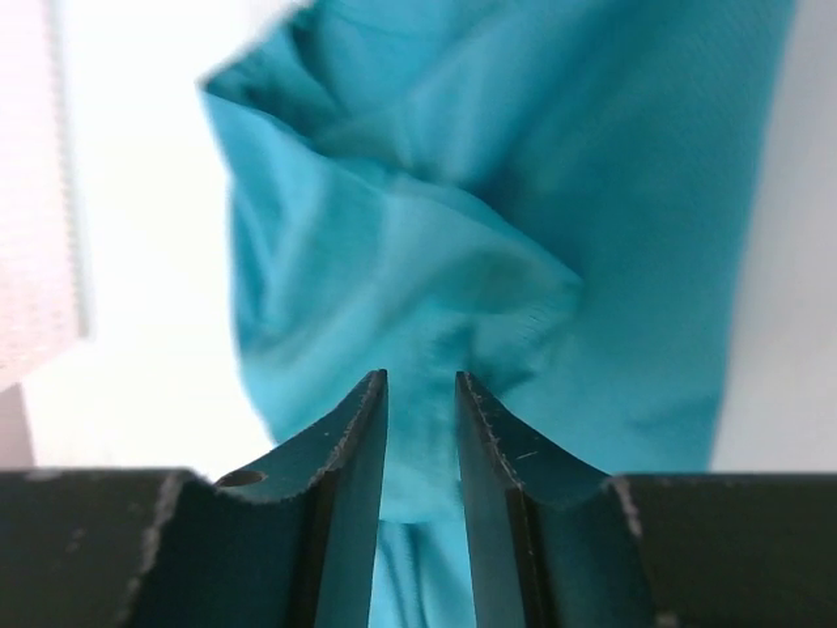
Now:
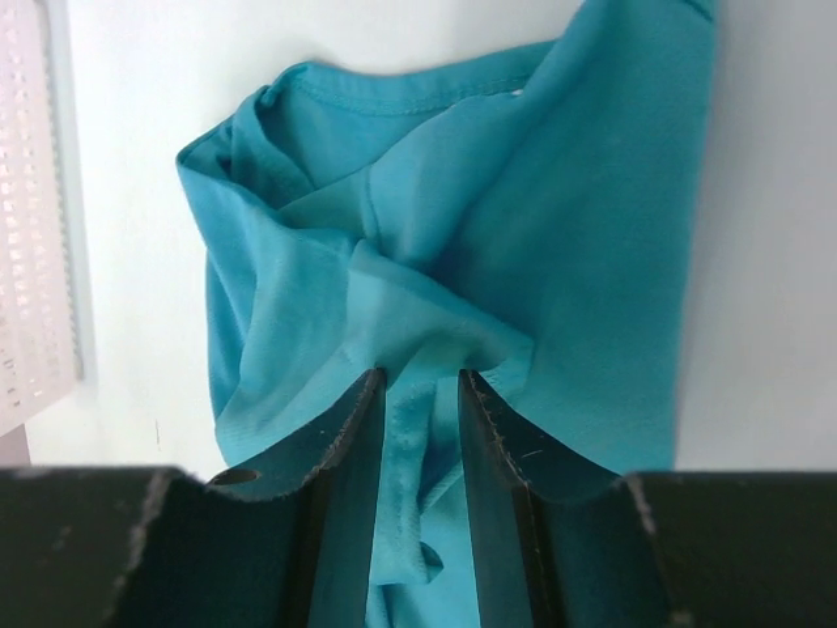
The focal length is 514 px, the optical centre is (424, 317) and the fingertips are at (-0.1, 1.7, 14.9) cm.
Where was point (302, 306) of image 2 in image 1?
[331, 242]
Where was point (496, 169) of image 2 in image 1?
[554, 84]
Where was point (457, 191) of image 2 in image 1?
[507, 109]
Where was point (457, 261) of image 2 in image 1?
[504, 188]
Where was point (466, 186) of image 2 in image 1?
[517, 103]
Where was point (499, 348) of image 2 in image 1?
[543, 278]
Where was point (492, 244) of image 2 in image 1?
[543, 167]
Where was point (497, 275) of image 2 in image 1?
[547, 201]
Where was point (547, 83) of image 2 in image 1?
out of view
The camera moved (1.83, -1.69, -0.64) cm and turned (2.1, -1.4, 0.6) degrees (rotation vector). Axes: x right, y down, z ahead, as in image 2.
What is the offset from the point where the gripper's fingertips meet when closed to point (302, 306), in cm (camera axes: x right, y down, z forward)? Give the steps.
In image 1: (331, 242)
Lens distortion: small
Without the rotation = (331, 242) rotated by (-2.1, 1.4, -0.6) degrees = (344, 262)
Parallax in y = 262 - 306 = -44 px
Pixels from centre = 262 - 317 = -55 px
Depth = (focal length · move down - pixels from centre · move ahead) / parallax = (514 · (-1.69) - (-55) · (-0.64)) / (-44) = (-868.66 - 35.2) / (-44) = -903.86 / (-44) = 20.5 cm
Right of the camera = (x - centre x) · depth / focal length = (302 - 424) · 20.5 / 514 = -4.9 cm
Down from the camera = (y - centre y) · depth / focal length = (306 - 317) · 20.5 / 514 = -0.4 cm
Offset = (right, down, depth) - fingertips = (-4.9, -0.4, 20.5) - (-0.1, 1.7, 14.9) = (-4.8, -2.1, 5.6) cm
Between the fingers? no
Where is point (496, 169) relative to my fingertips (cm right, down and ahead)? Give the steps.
In image 1: (554, 84)
Lens distortion: small
Without the rotation = (554, 84) rotated by (-2.1, 1.4, -0.6) degrees = (563, 104)
Parallax in x = 563 - 496 = 67 px
Pixels from centre = 563 - 424 = 139 px
Depth = (focal length · move right - pixels from centre · move ahead) / parallax = (514 · 1.83 - 139 · (-0.64)) / 67 = (940.62 - (-88.96)) / 67 = 1029.58 / 67 = 15.4 cm
Right of the camera = (x - centre x) · depth / focal length = (496 - 424) · 15.4 / 514 = 2.2 cm
Down from the camera = (y - centre y) · depth / focal length = (169 - 317) · 15.4 / 514 = -4.4 cm
Offset = (right, down, depth) - fingertips = (2.2, -4.4, 15.4) - (-0.1, 1.7, 14.9) = (2.3, -6.1, 0.5) cm
Between the fingers? no
